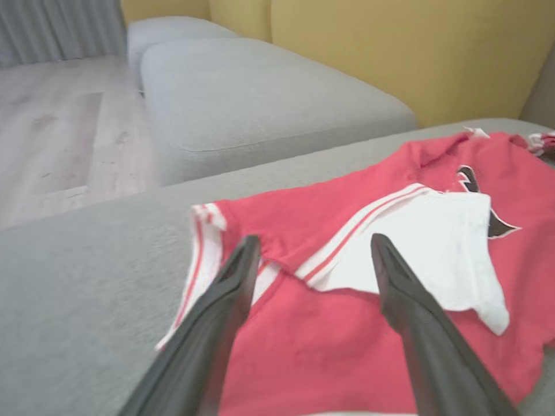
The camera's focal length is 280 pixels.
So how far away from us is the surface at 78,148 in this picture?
Around 1265 millimetres
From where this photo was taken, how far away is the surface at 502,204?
Around 246 millimetres
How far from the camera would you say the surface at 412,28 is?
Around 642 millimetres
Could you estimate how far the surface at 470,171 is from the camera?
Around 258 millimetres
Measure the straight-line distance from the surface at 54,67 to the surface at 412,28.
Around 2890 millimetres
